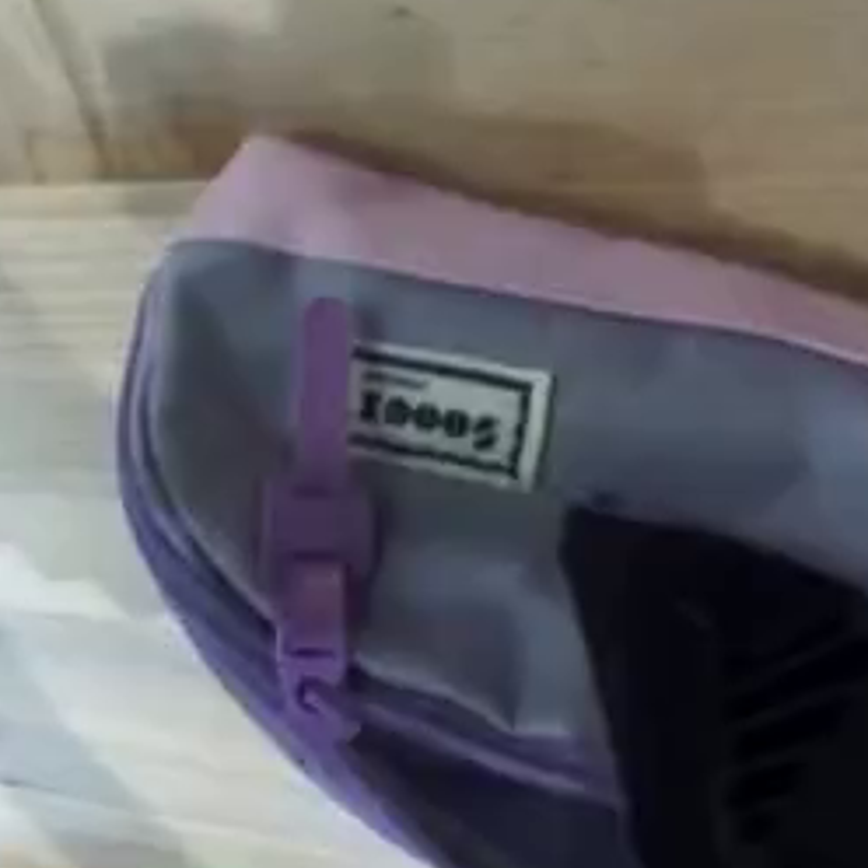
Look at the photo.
Q1. Do you know how wide the stitched fabric label is? Use millimeters. Roughly is fine.
A1. 19mm

Q2. Please estimate the real-world length of the stitched fabric label, taking its longest visible dimension. Use millimeters. Roughly is fine.
A2. 32mm

